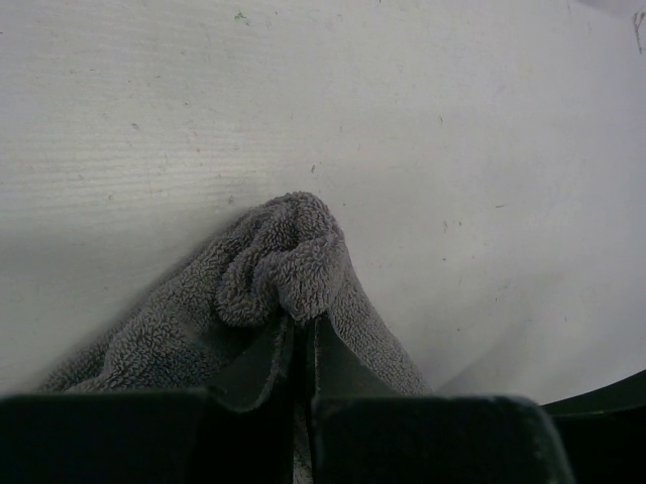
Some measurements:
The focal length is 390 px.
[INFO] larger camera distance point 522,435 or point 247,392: Point 247,392
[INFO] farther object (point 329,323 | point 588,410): Point 588,410
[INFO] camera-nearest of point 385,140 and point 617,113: Point 385,140
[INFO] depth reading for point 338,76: 19.4 cm
